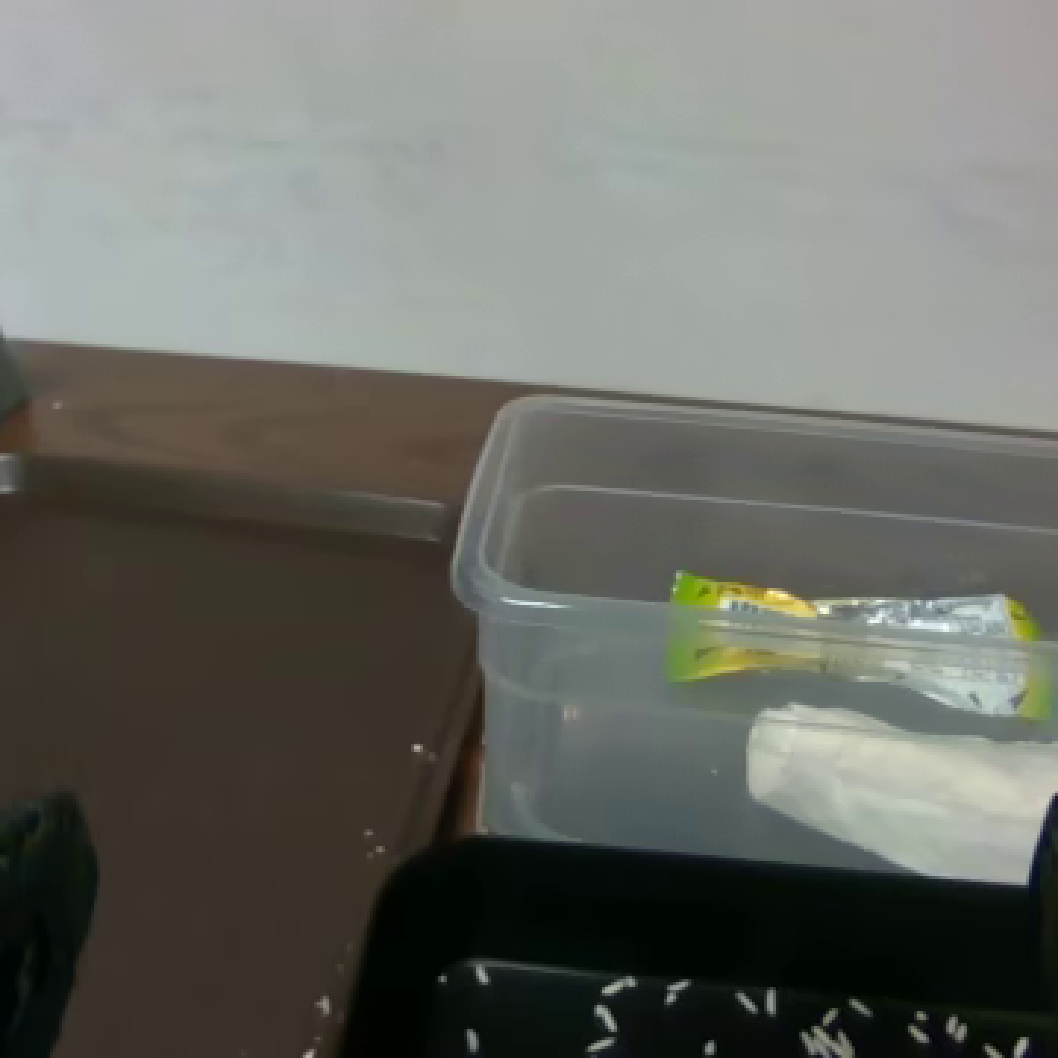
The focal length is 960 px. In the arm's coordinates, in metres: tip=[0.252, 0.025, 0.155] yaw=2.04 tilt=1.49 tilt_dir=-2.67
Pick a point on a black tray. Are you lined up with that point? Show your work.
Black tray: pixel (736, 894)
Spot straight below the gripper: below the image
Error right in the image ≈ 0.051 m
Error up in the image ≈ 0.110 m
Image right, in the arm's axes = (cos(yaw), sin(yaw)) = (cos(2.04), sin(2.04)) = (-0.452, 0.892)
Image up, in the arm's axes = (-sin(yaw), cos(yaw)) = (-0.892, -0.452)
Move = error right × image right + error up × image up = 0.051 × (-0.452, 0.892) + 0.110 × (-0.892, -0.452) = (-0.121, -0.004) m
New position = tip + move = (0.252, 0.025) + (-0.121, -0.004) = (0.131, 0.021) m
Distance to move = √((-0.121)² + (-0.004)²) = 0.121 m
Lined up (within 0.02 m)? 0.121 ≥ 0.02, so no
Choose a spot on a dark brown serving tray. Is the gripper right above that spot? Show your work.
Dark brown serving tray: pixel (92, 648)
Spot straight below the gripper: below the image
Error right in the image ≈ -0.180 m
Error up in the image ≈ 0.233 m
Image right, in the arm's axes = (cos(yaw), sin(yaw)) = (cos(2.04), sin(2.04)) = (-0.452, 0.892)
Image up, in the arm's axes = (-sin(yaw), cos(yaw)) = (-0.892, -0.452)
Move = error right × image right + error up × image up = -0.180 × (-0.452, 0.892) + 0.233 × (-0.892, -0.452) = (-0.126, -0.266) m
New position = tip + move = (0.252, 0.025) + (-0.126, -0.266) = (0.126, -0.241) m
Distance to move = √((-0.126)² + (-0.266)²) = 0.294 m
Lined up (within 0.02 m)? 0.294 ≥ 0.02, so no
